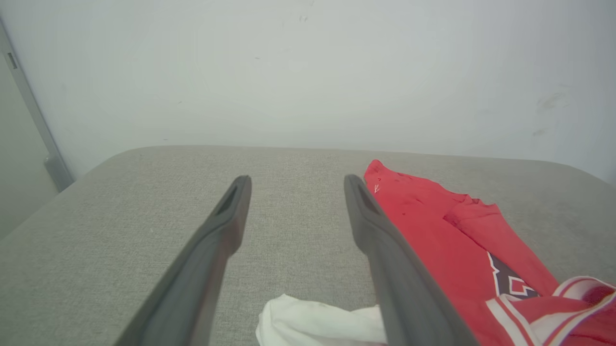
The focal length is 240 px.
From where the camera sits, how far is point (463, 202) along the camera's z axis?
0.336 meters

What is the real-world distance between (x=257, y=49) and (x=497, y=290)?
23.65 inches

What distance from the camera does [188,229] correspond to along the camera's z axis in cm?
28.2

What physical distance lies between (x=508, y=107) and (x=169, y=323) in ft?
2.869

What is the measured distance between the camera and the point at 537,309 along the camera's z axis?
186 mm

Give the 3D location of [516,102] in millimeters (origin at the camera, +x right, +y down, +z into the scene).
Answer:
(596, -181, 639)

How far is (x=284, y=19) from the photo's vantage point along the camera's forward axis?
52.4cm

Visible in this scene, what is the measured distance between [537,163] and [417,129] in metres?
0.286

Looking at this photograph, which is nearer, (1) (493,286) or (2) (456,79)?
(1) (493,286)

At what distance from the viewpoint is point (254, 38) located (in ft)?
1.779

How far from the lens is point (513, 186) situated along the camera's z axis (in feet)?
1.349

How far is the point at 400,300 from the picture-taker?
57 mm

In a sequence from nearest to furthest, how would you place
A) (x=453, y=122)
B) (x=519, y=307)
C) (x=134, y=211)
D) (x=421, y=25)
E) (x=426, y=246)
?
1. (x=519, y=307)
2. (x=426, y=246)
3. (x=134, y=211)
4. (x=421, y=25)
5. (x=453, y=122)

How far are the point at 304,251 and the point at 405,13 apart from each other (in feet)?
1.857

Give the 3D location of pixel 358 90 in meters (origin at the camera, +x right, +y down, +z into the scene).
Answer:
(0.136, -0.198, 0.608)

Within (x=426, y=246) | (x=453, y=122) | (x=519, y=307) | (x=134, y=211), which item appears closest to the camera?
(x=519, y=307)

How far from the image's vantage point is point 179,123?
0.640m

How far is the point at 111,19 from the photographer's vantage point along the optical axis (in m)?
0.510

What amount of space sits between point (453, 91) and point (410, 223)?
50.2 centimetres

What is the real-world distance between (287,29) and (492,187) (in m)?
0.526

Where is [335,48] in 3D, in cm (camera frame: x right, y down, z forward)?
(7.0, -28.2, 55.7)

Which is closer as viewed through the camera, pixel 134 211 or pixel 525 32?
pixel 134 211

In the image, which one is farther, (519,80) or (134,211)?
(519,80)
